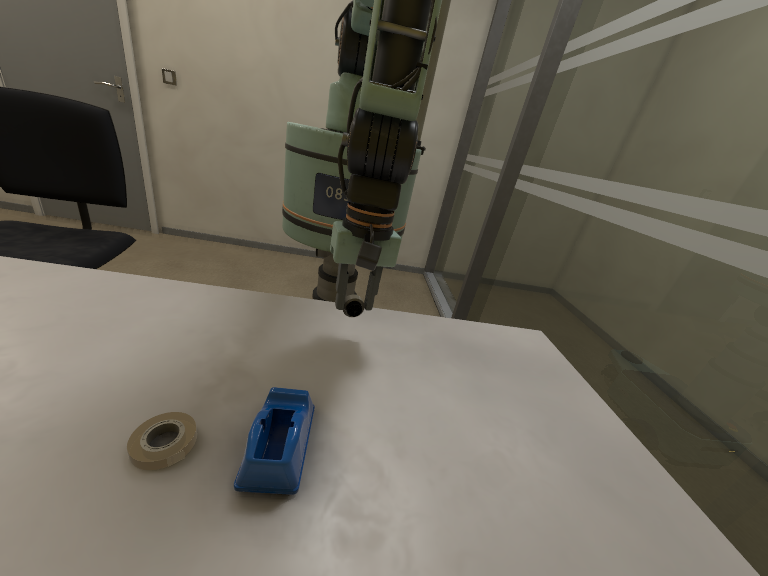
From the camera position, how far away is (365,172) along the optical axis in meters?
0.362

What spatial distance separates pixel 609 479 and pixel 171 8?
2989 mm

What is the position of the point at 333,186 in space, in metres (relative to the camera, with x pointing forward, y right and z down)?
(0.662, -0.111, -0.223)

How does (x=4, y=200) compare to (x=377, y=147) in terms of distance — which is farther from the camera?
(x=4, y=200)

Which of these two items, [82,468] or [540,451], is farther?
[540,451]

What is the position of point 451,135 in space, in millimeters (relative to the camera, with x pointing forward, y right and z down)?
(2318, 518, -1170)

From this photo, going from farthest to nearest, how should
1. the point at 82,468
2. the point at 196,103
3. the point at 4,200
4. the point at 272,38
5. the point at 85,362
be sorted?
the point at 4,200 → the point at 196,103 → the point at 272,38 → the point at 85,362 → the point at 82,468

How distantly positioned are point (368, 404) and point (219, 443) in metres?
0.164

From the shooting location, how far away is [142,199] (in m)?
2.392

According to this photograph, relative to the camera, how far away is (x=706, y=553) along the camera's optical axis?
0.295 metres

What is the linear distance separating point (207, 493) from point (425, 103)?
83.7 centimetres

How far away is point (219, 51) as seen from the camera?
201.6 cm

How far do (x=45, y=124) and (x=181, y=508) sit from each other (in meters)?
1.555

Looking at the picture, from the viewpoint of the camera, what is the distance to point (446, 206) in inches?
99.26

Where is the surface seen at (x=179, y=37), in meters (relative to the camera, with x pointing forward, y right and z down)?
(1.973, -1.335, -1.636)

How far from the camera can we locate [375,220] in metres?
0.376

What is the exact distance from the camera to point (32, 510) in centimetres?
22.8

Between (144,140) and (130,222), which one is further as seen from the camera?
(130,222)

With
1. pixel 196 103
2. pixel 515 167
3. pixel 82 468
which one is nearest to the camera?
pixel 82 468

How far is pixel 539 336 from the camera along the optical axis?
62.0 cm

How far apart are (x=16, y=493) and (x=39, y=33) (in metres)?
3.091

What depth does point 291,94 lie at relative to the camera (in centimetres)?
214.5

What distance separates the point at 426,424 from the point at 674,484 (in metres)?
0.302
